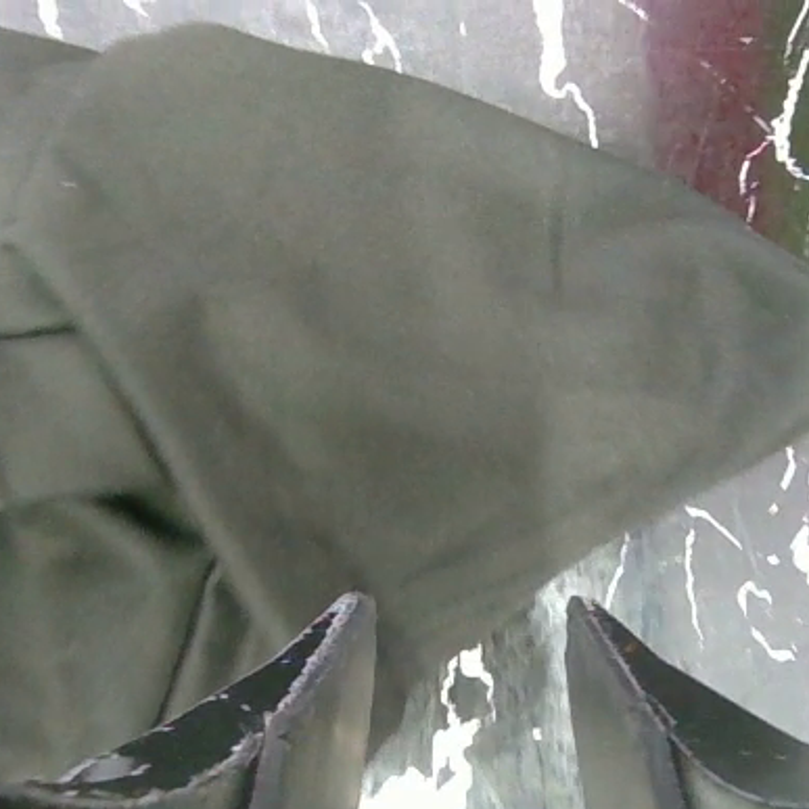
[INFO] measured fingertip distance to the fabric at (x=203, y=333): 7.6 cm.
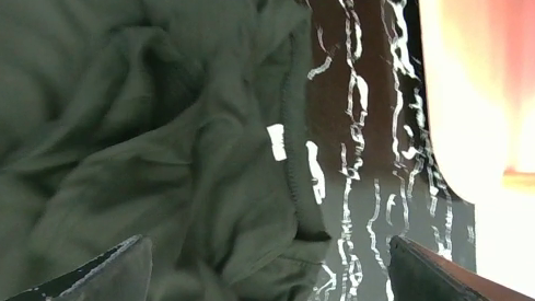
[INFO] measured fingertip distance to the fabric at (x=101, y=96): 13.3 cm.
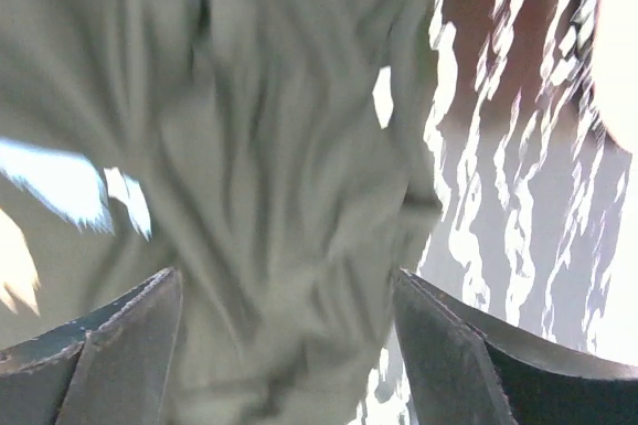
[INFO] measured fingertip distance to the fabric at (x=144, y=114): 14.2 cm.
